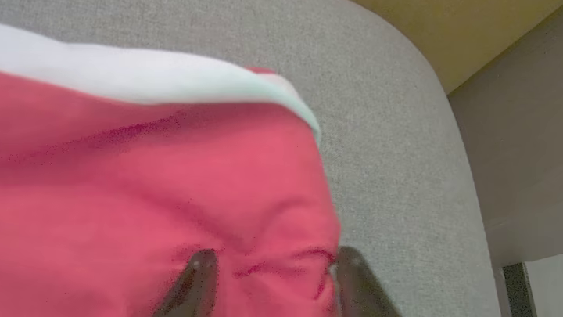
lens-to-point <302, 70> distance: 241 millimeters
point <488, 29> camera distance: 413 millimeters
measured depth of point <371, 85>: 264 millimeters
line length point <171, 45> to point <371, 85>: 128 millimeters
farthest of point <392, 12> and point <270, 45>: point <392, 12>
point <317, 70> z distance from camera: 247 millimeters
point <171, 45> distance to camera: 208 millimeters
